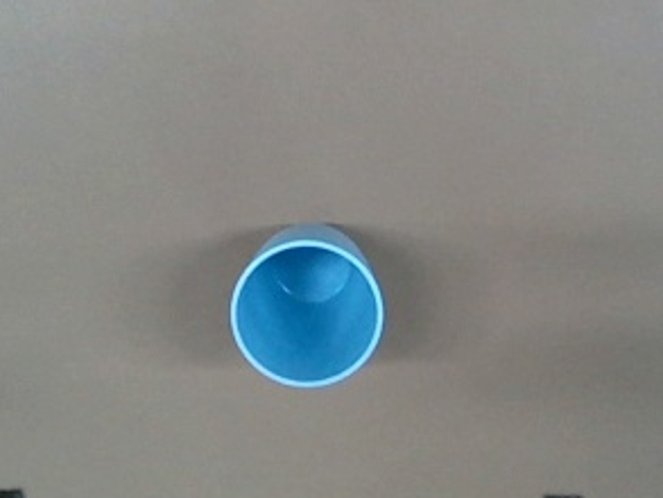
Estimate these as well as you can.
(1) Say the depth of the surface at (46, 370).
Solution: It's 57.7 cm away.
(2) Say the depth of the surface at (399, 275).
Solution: It's 56.1 cm away.
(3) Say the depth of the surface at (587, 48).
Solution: It's 52.6 cm away.
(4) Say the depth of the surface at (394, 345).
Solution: It's 57.2 cm away.
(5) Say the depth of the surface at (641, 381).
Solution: It's 57.6 cm away.
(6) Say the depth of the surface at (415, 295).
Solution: It's 56.4 cm away.
